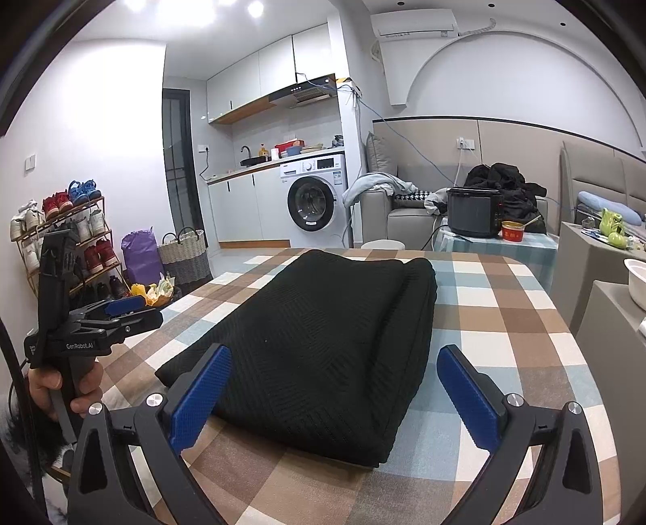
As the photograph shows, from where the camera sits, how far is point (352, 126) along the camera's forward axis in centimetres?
193.1

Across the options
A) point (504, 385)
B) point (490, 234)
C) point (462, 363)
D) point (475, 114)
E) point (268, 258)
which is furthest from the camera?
point (475, 114)

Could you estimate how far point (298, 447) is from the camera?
15.6cm

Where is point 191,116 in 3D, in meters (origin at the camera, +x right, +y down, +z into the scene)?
(-2.053, -2.361, 2.603)

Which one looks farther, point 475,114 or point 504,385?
point 475,114

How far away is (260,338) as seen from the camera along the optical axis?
25.2cm

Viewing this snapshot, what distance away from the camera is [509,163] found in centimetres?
196.3

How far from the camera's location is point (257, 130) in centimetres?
288.9

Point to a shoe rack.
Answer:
(91, 239)

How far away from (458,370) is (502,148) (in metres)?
2.96

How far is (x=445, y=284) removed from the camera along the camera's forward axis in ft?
1.30

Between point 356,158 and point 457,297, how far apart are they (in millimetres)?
2000

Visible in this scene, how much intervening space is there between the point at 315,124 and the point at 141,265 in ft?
7.83

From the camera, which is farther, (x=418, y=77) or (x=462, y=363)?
(x=418, y=77)

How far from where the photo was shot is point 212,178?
9.475 feet

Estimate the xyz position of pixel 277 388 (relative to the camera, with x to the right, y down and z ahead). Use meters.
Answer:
(-0.047, 0.095, 0.193)

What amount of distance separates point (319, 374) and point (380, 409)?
6.3cm

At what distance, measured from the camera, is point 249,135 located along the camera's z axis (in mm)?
2965
